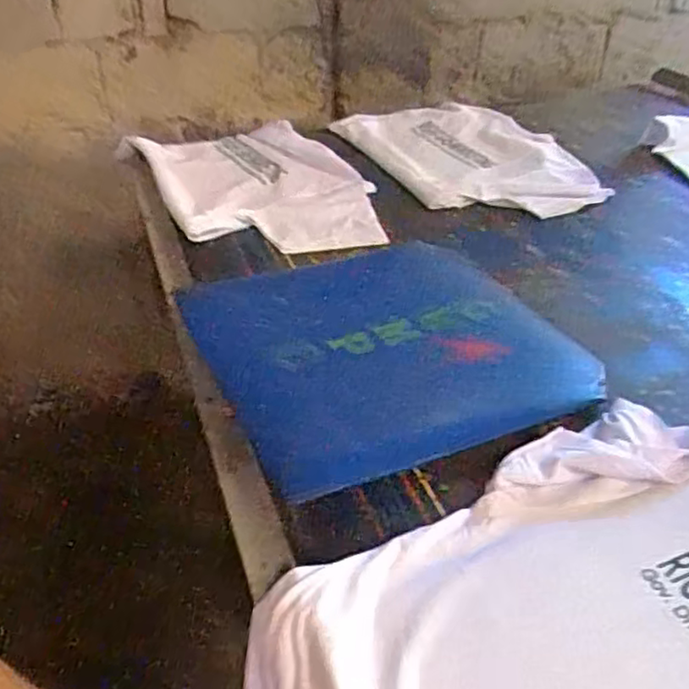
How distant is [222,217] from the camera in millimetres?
1067

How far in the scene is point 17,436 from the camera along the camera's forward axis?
5.432 ft

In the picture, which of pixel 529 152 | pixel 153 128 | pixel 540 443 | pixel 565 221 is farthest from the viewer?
pixel 153 128

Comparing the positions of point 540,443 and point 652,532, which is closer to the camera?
point 652,532

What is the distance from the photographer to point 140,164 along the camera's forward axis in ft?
3.998

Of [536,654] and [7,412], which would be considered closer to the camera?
[536,654]

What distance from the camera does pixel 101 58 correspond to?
5.131 feet

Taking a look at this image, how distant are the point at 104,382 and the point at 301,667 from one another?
1.303 meters

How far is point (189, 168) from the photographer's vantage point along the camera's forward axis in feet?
4.274

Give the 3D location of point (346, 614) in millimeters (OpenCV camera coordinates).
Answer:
(2, 213, 530)

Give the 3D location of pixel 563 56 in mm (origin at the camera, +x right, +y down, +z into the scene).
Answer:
(616, -812, 1889)

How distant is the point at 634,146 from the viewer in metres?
1.280

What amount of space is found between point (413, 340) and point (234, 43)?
1243mm

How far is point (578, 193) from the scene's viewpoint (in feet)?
3.689

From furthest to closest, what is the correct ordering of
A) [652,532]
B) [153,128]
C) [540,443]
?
[153,128] → [540,443] → [652,532]

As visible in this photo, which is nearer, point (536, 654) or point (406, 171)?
point (536, 654)

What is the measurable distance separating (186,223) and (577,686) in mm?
832

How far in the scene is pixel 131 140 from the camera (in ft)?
4.114

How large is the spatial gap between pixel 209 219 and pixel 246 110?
2.760 feet

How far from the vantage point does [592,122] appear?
1.438 meters

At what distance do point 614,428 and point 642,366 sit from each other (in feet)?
0.478

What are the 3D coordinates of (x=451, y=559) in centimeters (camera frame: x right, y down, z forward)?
(9.2, 18.5, 57.5)

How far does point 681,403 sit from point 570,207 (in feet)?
1.560
